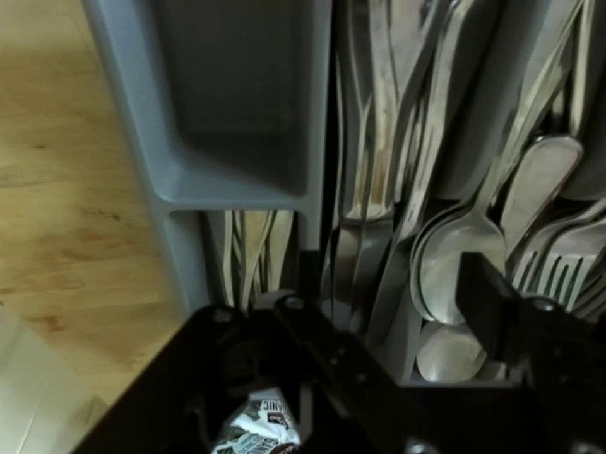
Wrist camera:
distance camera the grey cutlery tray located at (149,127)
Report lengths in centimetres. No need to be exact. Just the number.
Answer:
17
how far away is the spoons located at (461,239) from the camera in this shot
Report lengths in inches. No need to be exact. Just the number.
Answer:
9
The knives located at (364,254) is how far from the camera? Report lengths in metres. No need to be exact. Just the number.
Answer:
0.24
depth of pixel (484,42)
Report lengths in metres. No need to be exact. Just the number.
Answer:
0.16
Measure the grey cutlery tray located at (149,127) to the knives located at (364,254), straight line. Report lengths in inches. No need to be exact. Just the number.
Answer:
5
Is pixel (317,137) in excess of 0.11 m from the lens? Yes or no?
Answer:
Yes.
